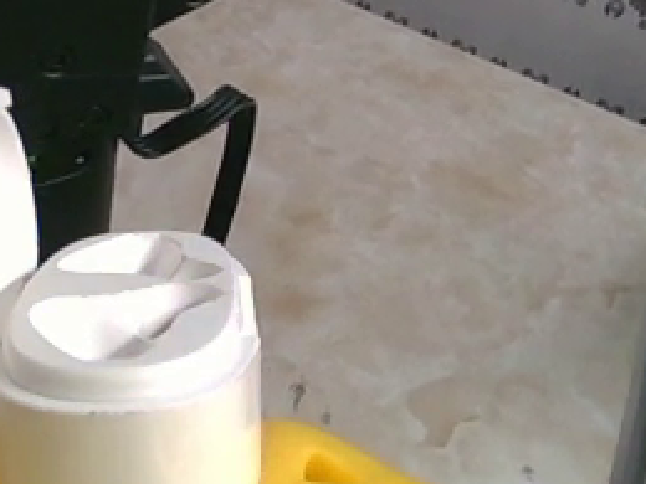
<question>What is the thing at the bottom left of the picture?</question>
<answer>A container with a white lid</answer>
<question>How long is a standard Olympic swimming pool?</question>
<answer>50 metres</answer>
<question>What is the depth value of the spot at (140,53), in cm? Return JSON.</question>
<answer>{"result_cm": 16.0}</answer>
<question>Which of the spot at (460,177) and the point near (118,388) is at the front, depth-wise? Return JSON.</question>
<answer>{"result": "point near (118,388)"}</answer>
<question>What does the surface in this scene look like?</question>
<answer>It is a mottled beige surface with some darker stains or patches.</answer>
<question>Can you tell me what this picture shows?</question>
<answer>A pale container with a white lid stands beside black and yellow objects on a mottled beige surface.</answer>
<question>what is distance of the spot at (254,227) to the camera
Report lengths in cm. Return JSON.</question>
<answer>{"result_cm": 51.8}</answer>
